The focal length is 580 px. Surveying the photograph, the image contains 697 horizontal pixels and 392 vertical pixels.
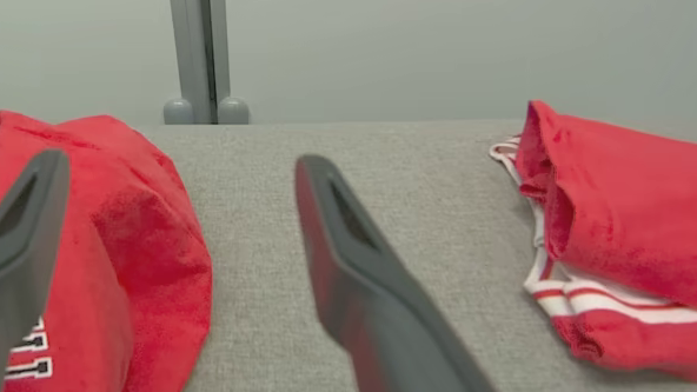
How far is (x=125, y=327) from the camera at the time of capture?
194mm

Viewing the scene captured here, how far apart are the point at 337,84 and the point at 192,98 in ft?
0.591

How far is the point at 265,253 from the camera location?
0.296 meters

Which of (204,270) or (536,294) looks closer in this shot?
(204,270)

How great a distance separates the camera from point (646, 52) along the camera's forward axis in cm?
71.0

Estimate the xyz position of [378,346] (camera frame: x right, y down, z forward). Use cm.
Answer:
(0.3, 1.9, 7.9)

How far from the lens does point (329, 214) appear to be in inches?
3.68

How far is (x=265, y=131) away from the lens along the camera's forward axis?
0.427 meters

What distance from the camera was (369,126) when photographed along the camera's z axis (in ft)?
1.437

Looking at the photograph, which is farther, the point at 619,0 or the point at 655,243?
the point at 619,0

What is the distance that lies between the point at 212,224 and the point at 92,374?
0.164 m

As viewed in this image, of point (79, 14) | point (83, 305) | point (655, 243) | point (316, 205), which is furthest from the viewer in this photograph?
point (79, 14)

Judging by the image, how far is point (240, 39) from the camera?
2.160 feet

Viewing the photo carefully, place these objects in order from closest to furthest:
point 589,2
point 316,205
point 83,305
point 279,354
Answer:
point 316,205 < point 83,305 < point 279,354 < point 589,2

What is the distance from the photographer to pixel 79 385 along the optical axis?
0.483 feet

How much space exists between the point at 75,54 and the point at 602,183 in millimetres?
583

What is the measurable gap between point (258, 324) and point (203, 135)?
19.5 cm

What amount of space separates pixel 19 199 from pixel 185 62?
62.7cm

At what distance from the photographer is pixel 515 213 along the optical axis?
346 mm

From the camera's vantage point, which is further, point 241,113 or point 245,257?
point 241,113

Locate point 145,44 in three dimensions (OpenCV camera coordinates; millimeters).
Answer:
(-240, -184, 646)

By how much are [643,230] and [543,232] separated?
0.132 feet

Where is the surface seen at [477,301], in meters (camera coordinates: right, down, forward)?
(0.055, 0.046, 0.286)
